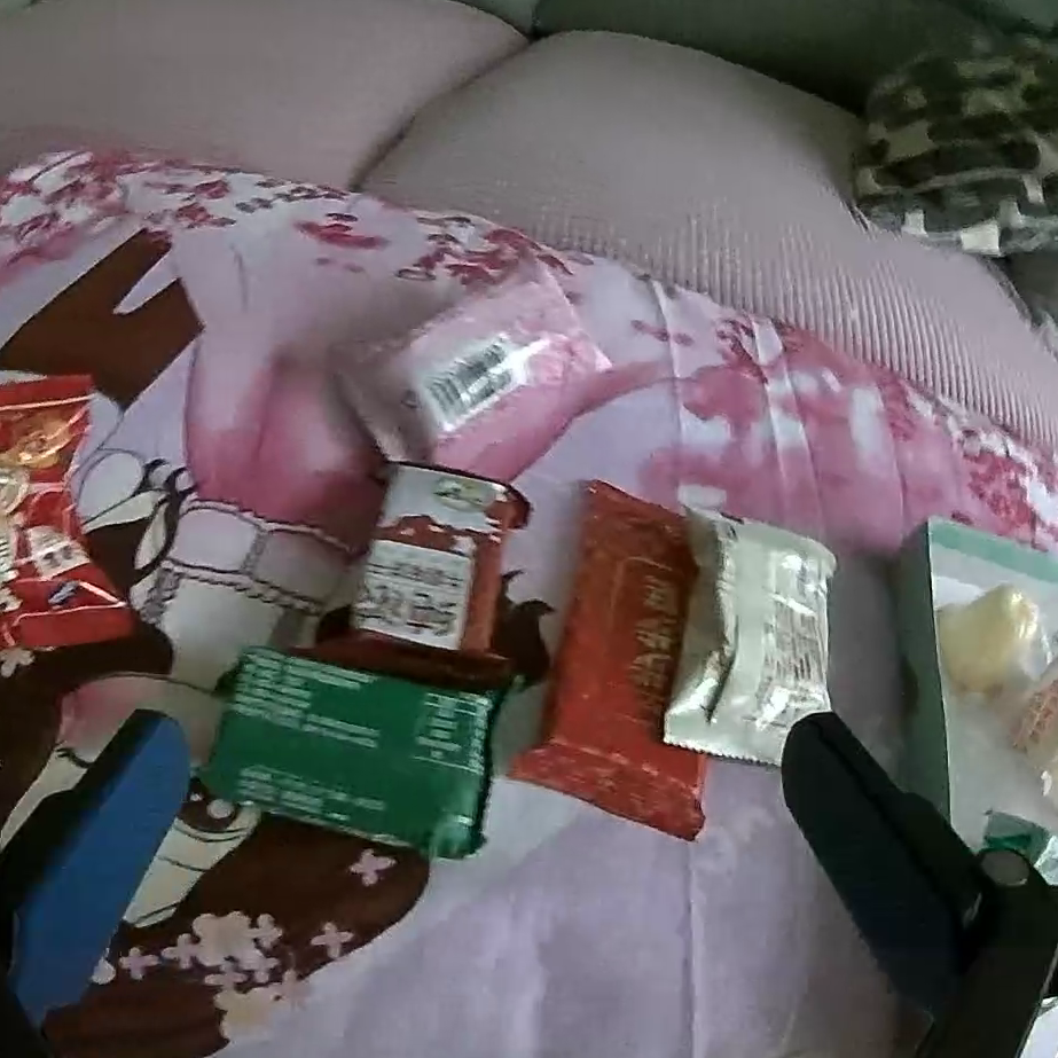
(1) To tow the white pack at (x=760, y=635) further from the centre of the photo, which side of it should the rope be tied to, left or right?
Solution: Right
(2) Suppose a toss meant for the dark red pack at (x=439, y=566) hit the white pack at (x=760, y=635) instead. Did it go wide to the right or left of the target, as seen by the camera?
Solution: Right
(3) If the photo is revealed on screen with an upward wipe, which of the pink pack at (x=473, y=371) or the dark red pack at (x=439, y=566) shows up first?
Solution: The dark red pack
(4) To push the mint-green box at (x=926, y=647) off the farther of the photo's left and right edges, which side of it do I poke, left or right?
Solution: Right
(5) If the robot shifts sideways to the camera's right, does it go toward or away from the mint-green box at (x=926, y=647)?
Solution: Toward
(6) Starting from the centre of the picture, which direction leads toward the red bag at (x=9, y=532), left or right?
Solution: Left
